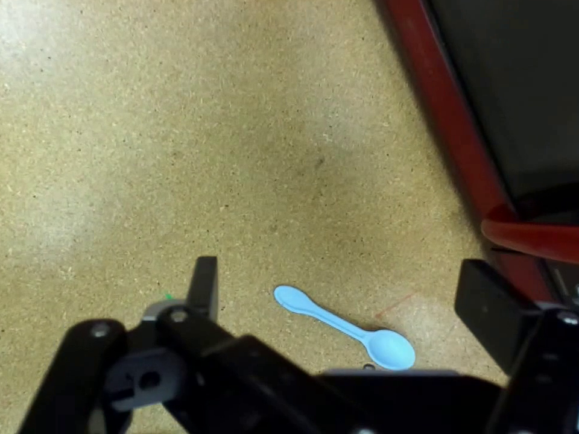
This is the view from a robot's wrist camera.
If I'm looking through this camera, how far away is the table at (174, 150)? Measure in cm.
36.2 centimeters.
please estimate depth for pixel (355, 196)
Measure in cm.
40.8 centimeters.
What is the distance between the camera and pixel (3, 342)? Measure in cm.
32.8 centimeters.
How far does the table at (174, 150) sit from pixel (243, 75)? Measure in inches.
3.5 inches.
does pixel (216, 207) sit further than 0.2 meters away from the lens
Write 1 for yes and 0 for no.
1
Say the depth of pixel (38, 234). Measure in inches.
13.1 inches.
